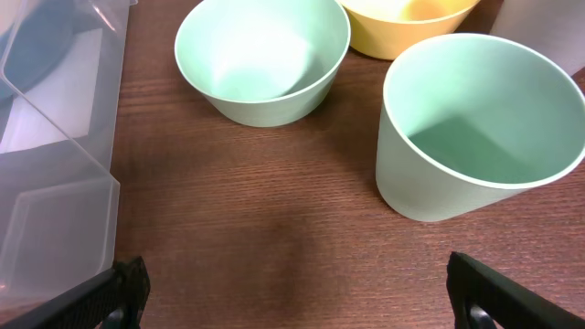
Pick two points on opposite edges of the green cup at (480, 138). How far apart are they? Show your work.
True size ≈ 7.7 cm
Edge pixels: (480, 35), (480, 206)
Apparent size = 206 - 35 = 171 px
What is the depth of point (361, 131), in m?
0.214
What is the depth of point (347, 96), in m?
0.228
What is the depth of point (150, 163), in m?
0.217
